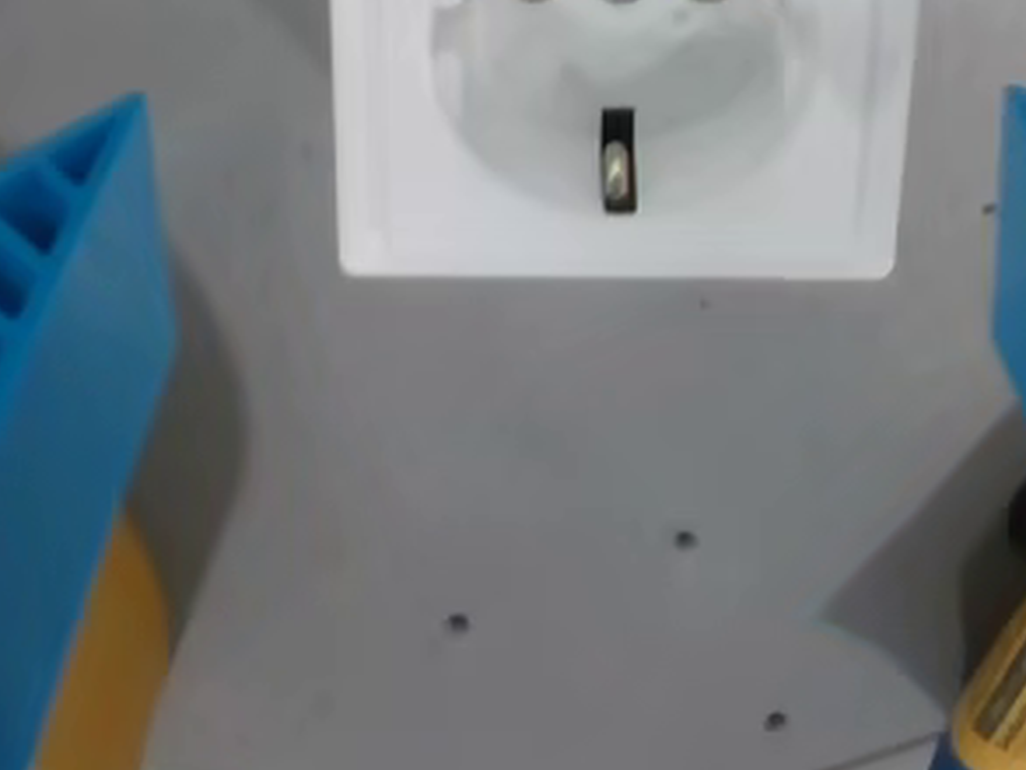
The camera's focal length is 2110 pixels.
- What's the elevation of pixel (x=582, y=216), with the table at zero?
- 0.051 m
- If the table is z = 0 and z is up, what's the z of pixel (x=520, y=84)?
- 0.038 m
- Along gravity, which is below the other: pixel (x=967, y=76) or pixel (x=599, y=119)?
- pixel (x=967, y=76)
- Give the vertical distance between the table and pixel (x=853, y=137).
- 0.050 m
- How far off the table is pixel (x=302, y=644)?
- 0.000 m
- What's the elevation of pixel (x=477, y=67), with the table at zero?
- 0.043 m
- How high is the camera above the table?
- 0.247 m
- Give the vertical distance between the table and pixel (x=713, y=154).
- 0.046 m
